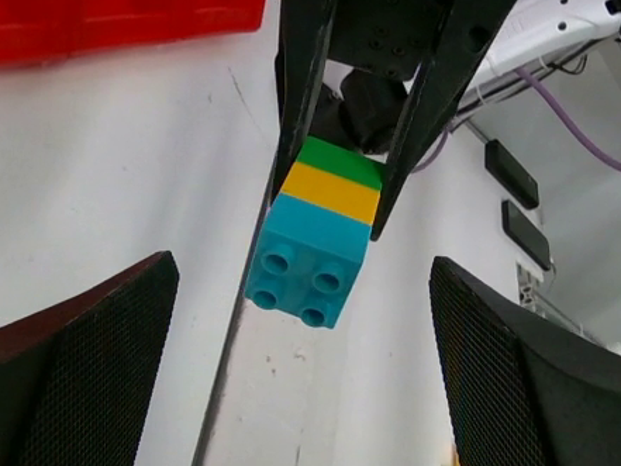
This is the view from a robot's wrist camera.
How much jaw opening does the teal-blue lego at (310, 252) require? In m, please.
0.030 meters.
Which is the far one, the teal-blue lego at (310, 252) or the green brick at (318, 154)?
The green brick.
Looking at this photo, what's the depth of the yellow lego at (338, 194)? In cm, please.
18.0 centimeters.
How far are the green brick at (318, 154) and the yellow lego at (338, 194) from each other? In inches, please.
0.9 inches.
